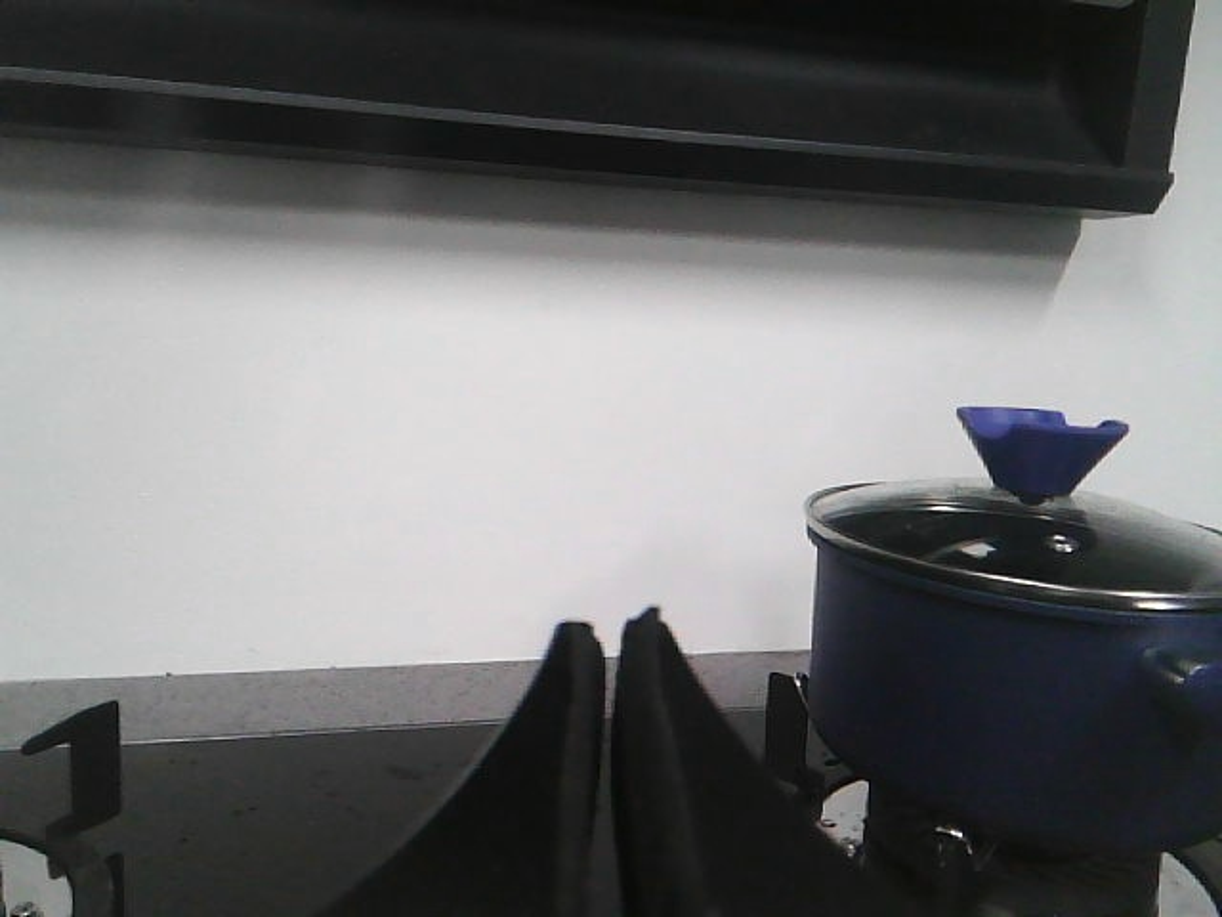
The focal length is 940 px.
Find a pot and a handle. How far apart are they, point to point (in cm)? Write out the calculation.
Pot: pixel (1016, 648), depth ≈ 30.2 cm
Handle: pixel (1186, 679), depth ≈ 28.4 cm
Difference in the image plane ≈ 4.3 cm
Depth difference = 30.2 - 28.4 = 1.8 cm
Total distance = √(difference in the image plane² + depth difference²) = √(4.3² + 1.8²) = 4.7 cm
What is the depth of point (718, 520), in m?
0.633
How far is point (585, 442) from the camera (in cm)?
60.5
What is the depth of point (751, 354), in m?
0.621
